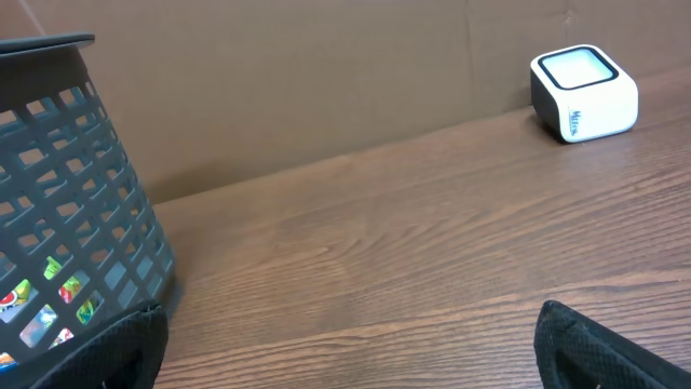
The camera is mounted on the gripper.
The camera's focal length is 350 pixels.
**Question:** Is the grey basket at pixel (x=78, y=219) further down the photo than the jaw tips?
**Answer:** No.

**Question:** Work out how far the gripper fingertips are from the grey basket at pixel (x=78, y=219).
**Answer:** About 275 millimetres.

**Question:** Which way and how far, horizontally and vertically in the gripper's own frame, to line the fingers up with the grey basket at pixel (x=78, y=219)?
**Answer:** Left 210 millimetres, down 65 millimetres.

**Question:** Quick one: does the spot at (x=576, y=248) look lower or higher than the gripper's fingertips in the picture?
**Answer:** Higher.

